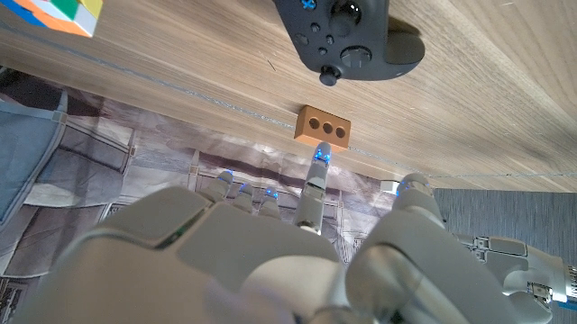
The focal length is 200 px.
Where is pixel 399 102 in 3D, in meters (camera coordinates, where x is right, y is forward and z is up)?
(0.158, 0.293, 0.090)

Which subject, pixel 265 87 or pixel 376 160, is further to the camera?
pixel 376 160

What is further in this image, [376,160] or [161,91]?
[376,160]

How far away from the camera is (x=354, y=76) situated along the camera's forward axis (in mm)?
185

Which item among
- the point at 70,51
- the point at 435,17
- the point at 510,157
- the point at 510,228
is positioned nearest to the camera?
the point at 435,17

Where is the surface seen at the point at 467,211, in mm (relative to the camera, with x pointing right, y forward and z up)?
(1417, 1617, -315)

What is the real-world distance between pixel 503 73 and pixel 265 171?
596mm

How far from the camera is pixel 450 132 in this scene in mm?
353

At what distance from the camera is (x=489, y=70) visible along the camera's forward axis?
8.13 inches

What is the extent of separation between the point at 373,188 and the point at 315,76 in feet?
2.496

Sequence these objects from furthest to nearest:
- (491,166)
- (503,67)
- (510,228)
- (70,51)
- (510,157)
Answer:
(510,228)
(491,166)
(510,157)
(70,51)
(503,67)

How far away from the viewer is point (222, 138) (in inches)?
25.99

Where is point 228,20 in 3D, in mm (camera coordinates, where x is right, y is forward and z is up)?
(-67, 210, 144)

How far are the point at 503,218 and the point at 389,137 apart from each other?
1.628 meters

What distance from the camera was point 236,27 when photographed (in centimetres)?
21.8

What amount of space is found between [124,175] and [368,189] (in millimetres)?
889

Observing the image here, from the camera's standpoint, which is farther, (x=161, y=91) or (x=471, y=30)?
(x=161, y=91)

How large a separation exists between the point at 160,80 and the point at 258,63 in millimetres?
233

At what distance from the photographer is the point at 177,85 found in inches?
15.10

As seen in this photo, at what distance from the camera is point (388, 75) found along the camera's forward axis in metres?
0.182

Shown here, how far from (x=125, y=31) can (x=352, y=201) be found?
33.02 inches

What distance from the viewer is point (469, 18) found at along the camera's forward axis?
0.160m

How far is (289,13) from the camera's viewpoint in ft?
0.454
